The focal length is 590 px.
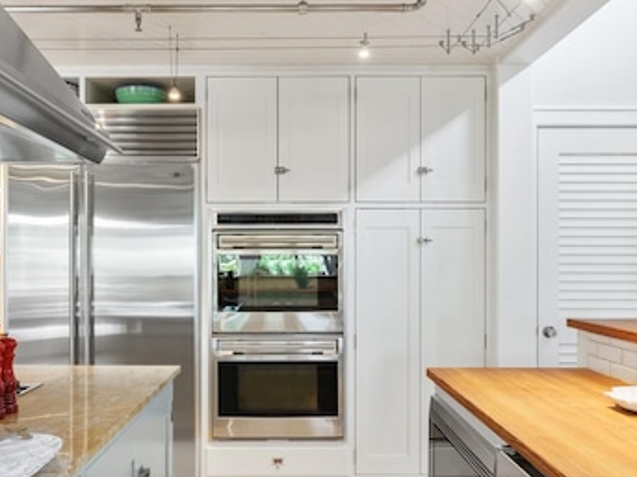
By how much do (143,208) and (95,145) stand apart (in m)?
1.37

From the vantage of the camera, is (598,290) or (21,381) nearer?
(21,381)

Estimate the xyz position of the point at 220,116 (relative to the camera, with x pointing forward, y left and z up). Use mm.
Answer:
(3588, 602, 735)

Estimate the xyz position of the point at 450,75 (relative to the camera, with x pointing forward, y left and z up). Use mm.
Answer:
(3679, -782, 975)

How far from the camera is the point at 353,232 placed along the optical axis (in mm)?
3601

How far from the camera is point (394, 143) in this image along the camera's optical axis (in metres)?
3.65

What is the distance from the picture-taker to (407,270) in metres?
3.62

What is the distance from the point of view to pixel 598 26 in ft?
12.6

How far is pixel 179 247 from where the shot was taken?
11.4ft

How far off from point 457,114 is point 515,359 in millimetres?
1498

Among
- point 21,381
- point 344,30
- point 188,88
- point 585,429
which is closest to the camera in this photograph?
point 585,429

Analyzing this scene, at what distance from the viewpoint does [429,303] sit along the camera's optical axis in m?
3.61

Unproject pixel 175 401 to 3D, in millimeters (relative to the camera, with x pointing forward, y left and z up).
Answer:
(3438, 858, -978)

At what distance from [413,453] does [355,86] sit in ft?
7.38

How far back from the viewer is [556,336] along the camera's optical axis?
3647mm

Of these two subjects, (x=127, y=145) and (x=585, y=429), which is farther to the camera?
(x=127, y=145)

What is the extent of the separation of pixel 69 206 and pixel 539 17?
2700 millimetres

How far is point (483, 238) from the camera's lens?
365 centimetres

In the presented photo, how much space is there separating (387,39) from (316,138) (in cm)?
68

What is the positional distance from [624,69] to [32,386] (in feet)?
12.3

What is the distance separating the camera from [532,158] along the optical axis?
11.8ft

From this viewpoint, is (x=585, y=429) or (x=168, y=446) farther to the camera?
(x=168, y=446)

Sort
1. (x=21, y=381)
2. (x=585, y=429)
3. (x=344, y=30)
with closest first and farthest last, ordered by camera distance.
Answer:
(x=585, y=429), (x=21, y=381), (x=344, y=30)
